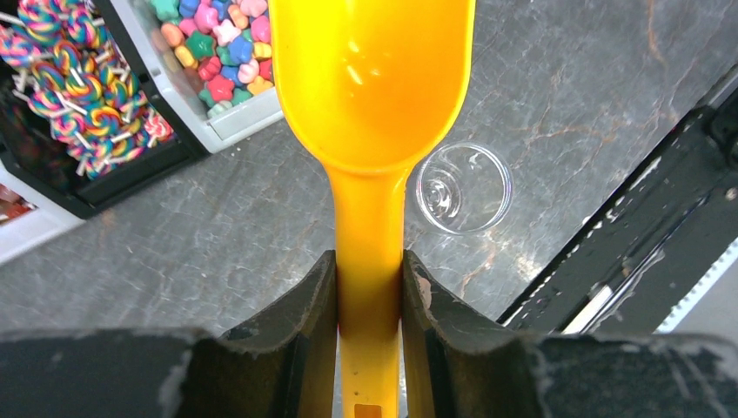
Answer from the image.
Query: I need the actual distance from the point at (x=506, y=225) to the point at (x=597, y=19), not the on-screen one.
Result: 0.230 metres.
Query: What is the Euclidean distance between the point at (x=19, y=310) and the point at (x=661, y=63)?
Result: 0.661 metres.
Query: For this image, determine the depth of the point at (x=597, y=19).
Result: 0.378 metres.
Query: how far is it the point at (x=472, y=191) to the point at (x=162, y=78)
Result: 0.278 metres.
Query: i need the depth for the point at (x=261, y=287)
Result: 0.350 metres.
